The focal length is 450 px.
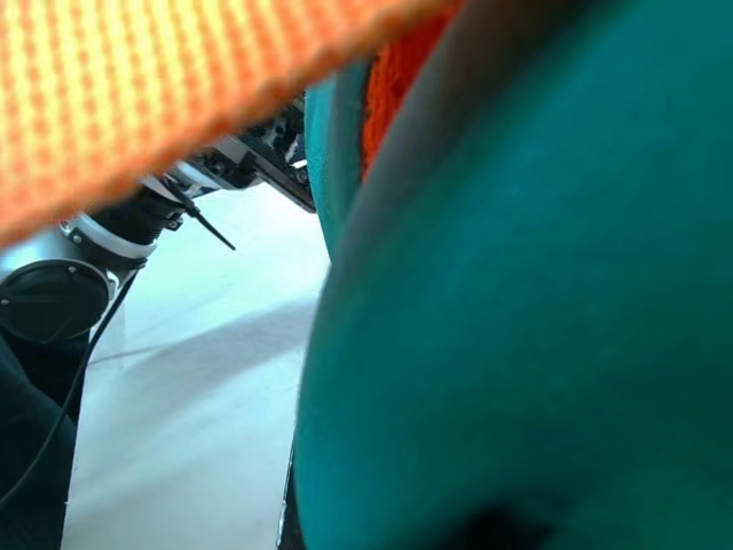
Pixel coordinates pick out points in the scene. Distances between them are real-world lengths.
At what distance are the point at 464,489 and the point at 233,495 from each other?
24.5 centimetres

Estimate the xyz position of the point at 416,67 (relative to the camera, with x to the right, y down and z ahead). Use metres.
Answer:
(0.009, -0.033, 0.071)

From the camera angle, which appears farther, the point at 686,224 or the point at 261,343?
the point at 261,343

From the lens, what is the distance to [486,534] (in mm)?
61

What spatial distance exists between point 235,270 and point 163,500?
24.4cm

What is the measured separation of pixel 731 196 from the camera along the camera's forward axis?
44 mm

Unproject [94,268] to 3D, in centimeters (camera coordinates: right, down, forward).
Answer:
(-18.0, -0.4, 30.4)

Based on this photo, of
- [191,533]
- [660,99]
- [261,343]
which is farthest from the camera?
[261,343]

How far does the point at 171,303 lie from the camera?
17.66 inches

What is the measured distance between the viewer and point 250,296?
43.1 centimetres

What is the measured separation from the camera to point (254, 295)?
430mm

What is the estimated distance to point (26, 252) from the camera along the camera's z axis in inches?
11.58

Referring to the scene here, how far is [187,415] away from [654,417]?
326 mm

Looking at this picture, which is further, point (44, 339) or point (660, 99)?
point (44, 339)

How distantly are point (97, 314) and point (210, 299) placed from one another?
0.13 metres

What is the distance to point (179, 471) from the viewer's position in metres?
0.29

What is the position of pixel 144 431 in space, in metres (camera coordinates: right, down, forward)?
(-0.154, 0.112, 0.320)

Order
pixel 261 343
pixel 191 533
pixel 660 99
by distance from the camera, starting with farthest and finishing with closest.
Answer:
1. pixel 261 343
2. pixel 191 533
3. pixel 660 99

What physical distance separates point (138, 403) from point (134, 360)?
5.6 cm

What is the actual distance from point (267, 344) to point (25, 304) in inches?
6.61

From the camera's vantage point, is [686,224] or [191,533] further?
[191,533]

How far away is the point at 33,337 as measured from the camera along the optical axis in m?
0.31

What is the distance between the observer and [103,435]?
324mm
